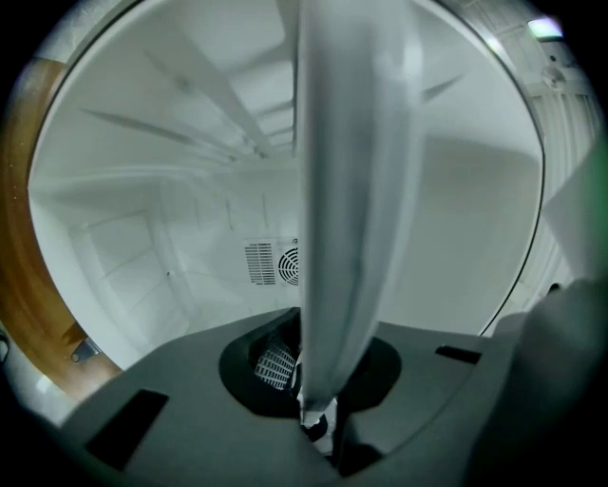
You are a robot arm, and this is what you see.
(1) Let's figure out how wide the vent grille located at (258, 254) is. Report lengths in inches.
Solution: 1.8
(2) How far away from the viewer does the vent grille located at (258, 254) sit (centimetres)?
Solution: 24.4
